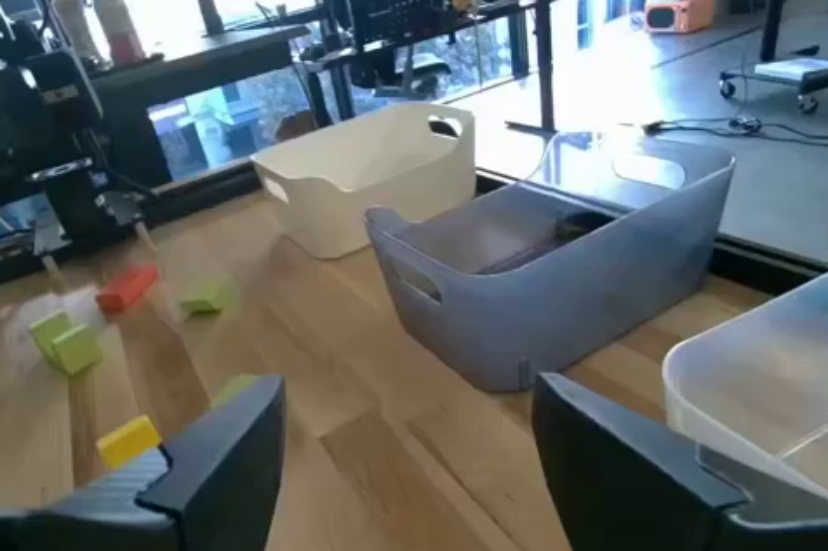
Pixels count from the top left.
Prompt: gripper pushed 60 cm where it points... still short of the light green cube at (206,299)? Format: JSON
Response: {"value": false}

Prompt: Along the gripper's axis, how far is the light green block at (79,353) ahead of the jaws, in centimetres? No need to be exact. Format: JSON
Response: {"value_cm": 30}

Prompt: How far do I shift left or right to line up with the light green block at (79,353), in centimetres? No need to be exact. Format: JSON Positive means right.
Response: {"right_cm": -23}

